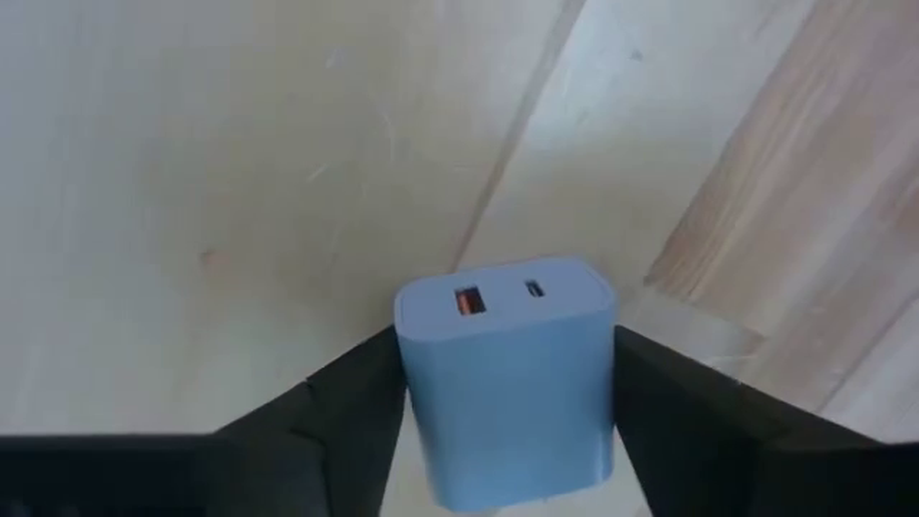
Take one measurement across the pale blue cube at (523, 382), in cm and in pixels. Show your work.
True size: about 3.6 cm
Edge pixels: (413, 401), (612, 367)
Size in pixels = sqrt((612 - 413)^2 + (401 - 367)^2) = 202 px
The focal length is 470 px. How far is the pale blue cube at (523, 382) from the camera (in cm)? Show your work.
Depth = focal length * true size / size in pixels = 470 * 3.6 / 202 = 8.4 cm
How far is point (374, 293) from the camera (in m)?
0.091
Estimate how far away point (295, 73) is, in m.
0.074
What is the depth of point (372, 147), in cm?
8.0
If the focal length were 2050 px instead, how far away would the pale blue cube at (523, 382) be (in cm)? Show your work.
Depth = focal length * true size / size in pixels = 2050 * 3.6 / 202 = 36.5 cm
